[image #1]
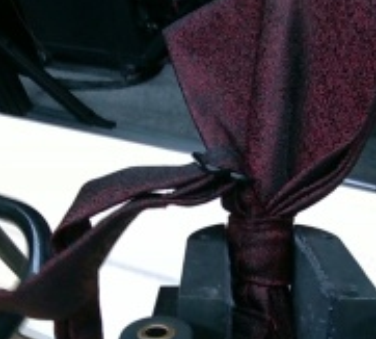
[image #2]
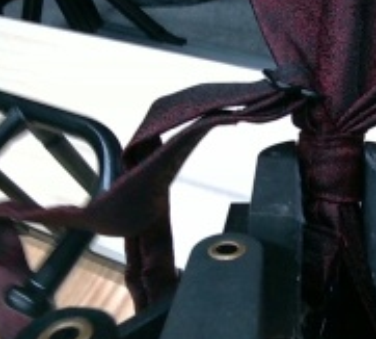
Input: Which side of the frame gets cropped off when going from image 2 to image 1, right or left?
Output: left
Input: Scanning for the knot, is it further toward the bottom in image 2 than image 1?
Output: no
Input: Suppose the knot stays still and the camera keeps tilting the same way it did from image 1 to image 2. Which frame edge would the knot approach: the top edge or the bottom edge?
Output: the top edge
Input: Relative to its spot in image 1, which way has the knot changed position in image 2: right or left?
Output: right
